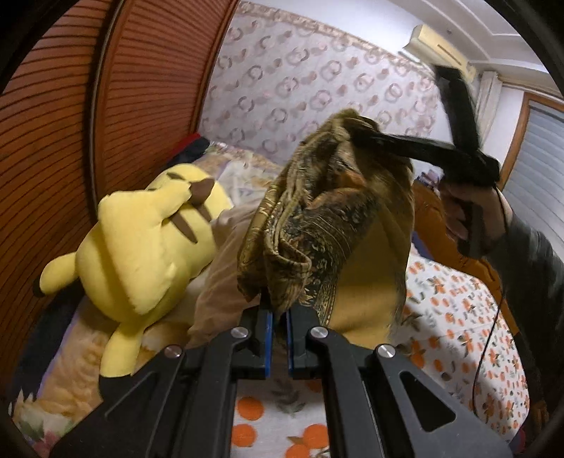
Work out how far the surface at (x=421, y=88) is from the camera's viewpoint. [cm]
142
Which of the surface at (x=217, y=173) and the surface at (x=167, y=230) is the camera farther from?
surface at (x=217, y=173)
i need the depth for the surface at (x=196, y=117)
[cm]
94
Judging by depth only, is the surface at (x=193, y=103) nearer to the viewer than the surface at (x=178, y=259)?
No
Distance of the surface at (x=323, y=55) from camera < 300 cm?
Yes
Taking depth into account, what's the distance between the surface at (x=421, y=88) and the surface at (x=178, y=259)? [cm]
240
